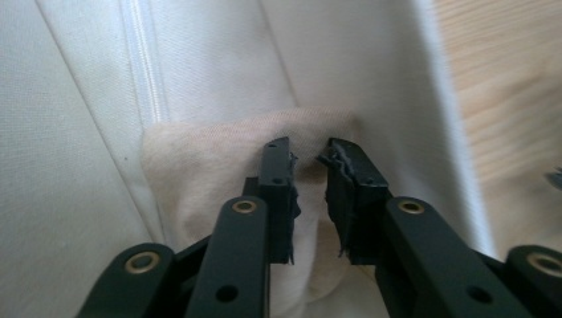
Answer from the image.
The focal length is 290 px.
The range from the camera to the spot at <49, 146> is 0.111 meters.
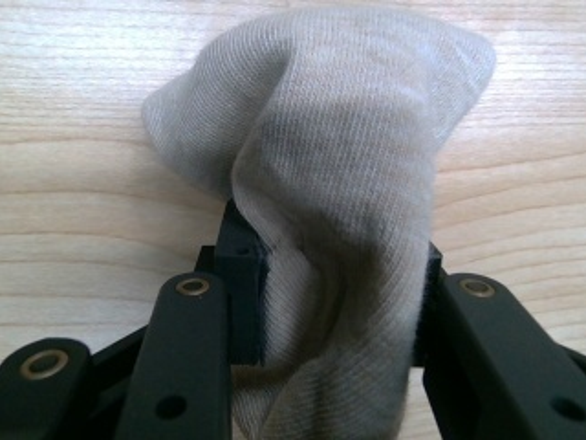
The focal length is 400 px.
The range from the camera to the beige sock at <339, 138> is 0.072 meters.
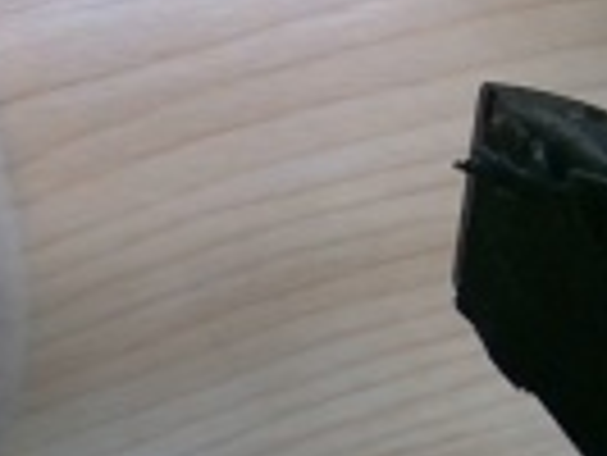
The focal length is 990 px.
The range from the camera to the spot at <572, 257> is 0.097 meters.
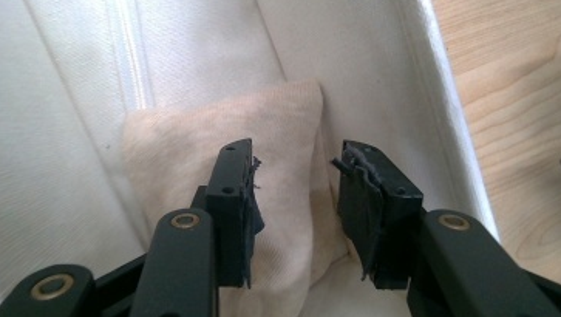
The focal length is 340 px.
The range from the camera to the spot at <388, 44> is 0.100 meters.
